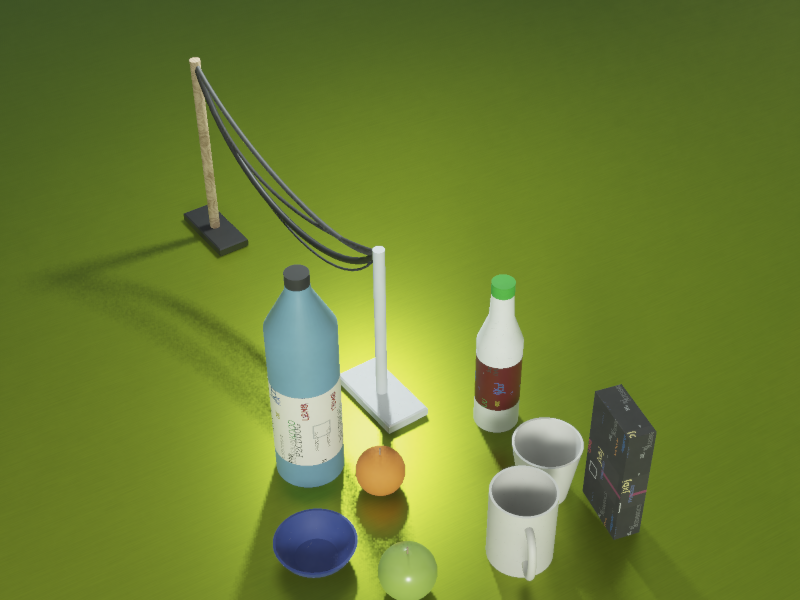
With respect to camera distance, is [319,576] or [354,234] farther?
[354,234]

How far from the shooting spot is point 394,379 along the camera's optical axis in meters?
1.71

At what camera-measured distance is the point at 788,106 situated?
90.54 inches

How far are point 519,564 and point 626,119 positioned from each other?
1069 mm

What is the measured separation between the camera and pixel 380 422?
65.34 inches

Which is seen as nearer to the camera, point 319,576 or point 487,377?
point 319,576

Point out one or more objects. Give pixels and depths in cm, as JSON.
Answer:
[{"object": "bowl", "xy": [315, 542], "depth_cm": 150.6}, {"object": "bottle", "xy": [499, 361], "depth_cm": 157.3}]

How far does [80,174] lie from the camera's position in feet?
7.02

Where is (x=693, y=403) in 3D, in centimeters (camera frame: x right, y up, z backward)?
(39.8, -14.1, -169.4)

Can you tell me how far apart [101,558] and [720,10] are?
1.77 meters

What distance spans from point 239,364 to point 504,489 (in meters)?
0.47

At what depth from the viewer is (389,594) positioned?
1.42 metres

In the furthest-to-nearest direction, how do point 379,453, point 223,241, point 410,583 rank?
1. point 223,241
2. point 379,453
3. point 410,583

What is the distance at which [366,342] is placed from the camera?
179.6cm

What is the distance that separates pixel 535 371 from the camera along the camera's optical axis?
5.727 ft

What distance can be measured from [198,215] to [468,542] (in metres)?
0.78

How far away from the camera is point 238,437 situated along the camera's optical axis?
5.412ft

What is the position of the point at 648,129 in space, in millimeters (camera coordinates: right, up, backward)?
(446, 306, -2241)
